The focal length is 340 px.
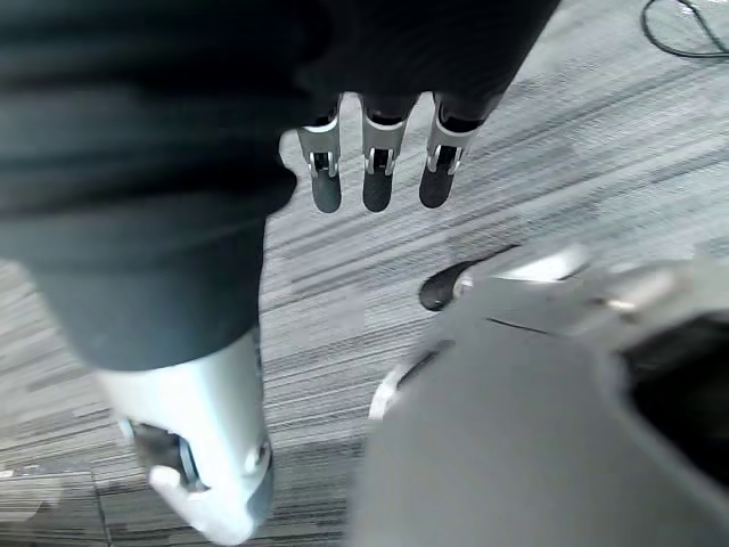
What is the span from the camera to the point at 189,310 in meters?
0.065

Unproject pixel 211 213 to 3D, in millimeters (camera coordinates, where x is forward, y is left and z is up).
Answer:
(57, 24, 12)

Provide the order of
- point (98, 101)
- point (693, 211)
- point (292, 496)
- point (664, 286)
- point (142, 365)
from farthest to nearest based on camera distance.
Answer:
1. point (292, 496)
2. point (693, 211)
3. point (664, 286)
4. point (142, 365)
5. point (98, 101)

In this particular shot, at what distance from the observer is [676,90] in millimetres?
465

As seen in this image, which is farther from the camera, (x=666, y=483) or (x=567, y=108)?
(x=567, y=108)

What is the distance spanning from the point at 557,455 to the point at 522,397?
0.024 m

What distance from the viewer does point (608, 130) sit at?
1.614 ft

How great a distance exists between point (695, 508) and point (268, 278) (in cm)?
68.1

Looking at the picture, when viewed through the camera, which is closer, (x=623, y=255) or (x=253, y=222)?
(x=253, y=222)

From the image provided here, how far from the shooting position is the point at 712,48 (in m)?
0.447

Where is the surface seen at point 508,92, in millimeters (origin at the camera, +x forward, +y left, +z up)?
(539, -240, 304)

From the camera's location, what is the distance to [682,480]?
81 mm

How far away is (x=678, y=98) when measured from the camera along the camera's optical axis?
1.523ft

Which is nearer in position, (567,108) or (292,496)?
(567,108)

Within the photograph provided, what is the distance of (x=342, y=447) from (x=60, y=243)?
66.6 cm

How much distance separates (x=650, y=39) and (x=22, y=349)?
5.004 feet

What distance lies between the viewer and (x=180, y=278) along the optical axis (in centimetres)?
6.1

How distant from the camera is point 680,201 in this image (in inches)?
18.17

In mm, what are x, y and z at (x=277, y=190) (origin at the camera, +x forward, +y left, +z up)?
(63, 14, 17)

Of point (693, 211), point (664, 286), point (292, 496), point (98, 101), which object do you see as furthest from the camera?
point (292, 496)

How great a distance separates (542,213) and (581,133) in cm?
12.5

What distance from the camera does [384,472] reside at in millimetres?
129
